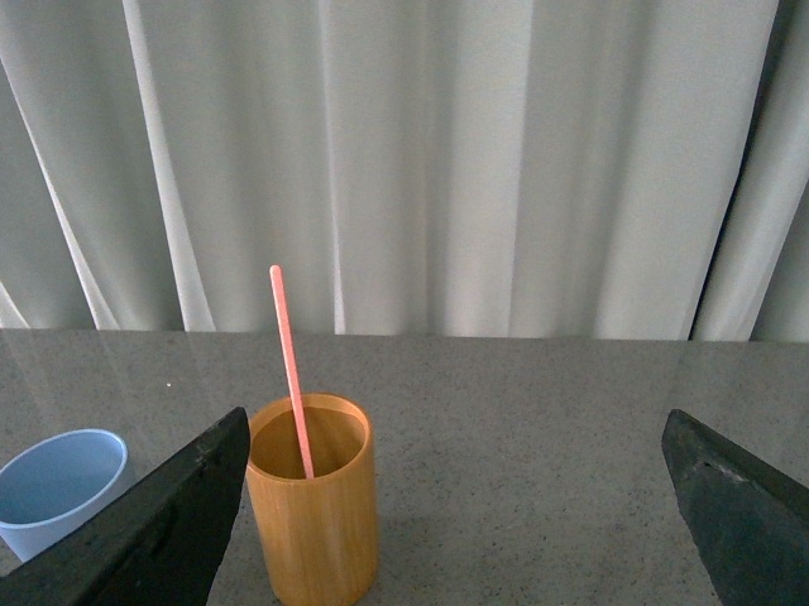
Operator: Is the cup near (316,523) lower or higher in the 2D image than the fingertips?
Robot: The cup near (316,523) is lower in the 2D image.
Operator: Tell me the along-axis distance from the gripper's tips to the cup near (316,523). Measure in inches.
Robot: Looks like 4.5 inches.
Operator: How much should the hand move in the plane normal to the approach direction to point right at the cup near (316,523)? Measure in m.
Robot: Move 0.060 meters left and 0.185 meters down.
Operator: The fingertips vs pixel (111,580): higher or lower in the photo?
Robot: The fingertips are higher in the photo.
